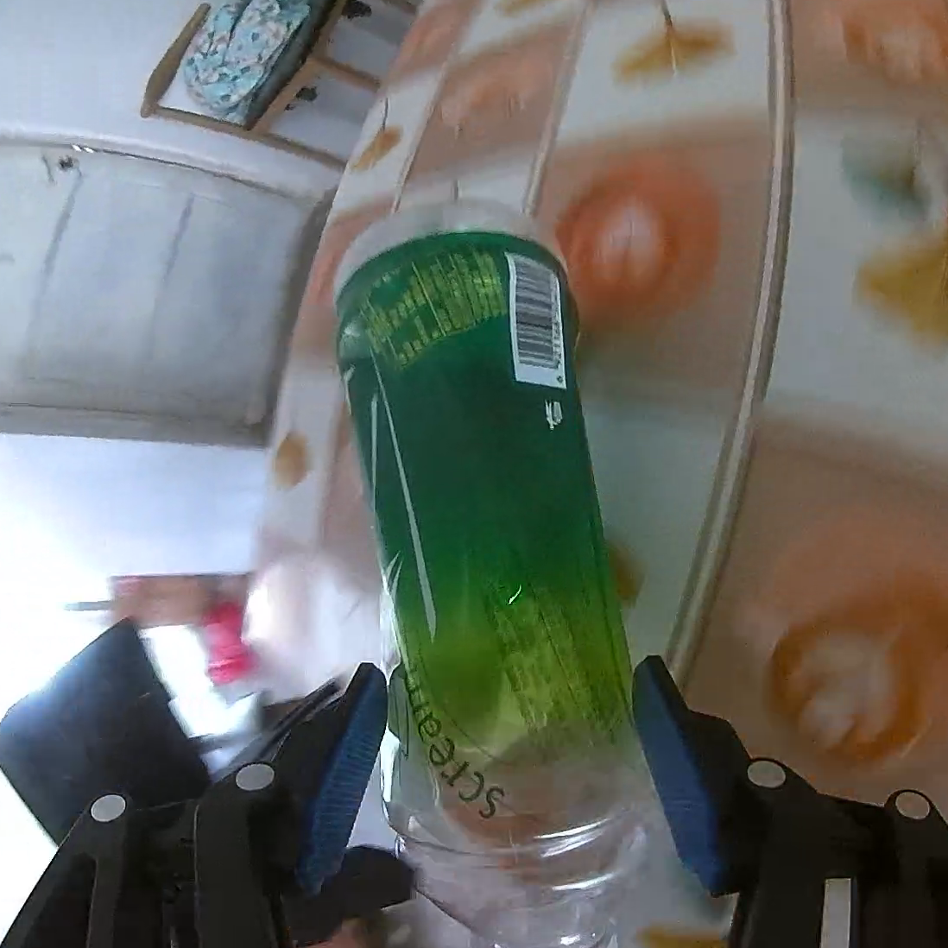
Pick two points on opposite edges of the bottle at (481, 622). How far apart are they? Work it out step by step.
Physical size ≈ 4.5 cm
Edge pixels: (394, 636), (617, 601)
Size in the image = √((617 − 394)² + (636 − 601)²) = 226 px
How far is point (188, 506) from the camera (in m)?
1.34
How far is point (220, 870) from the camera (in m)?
0.05
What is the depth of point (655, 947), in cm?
12.3
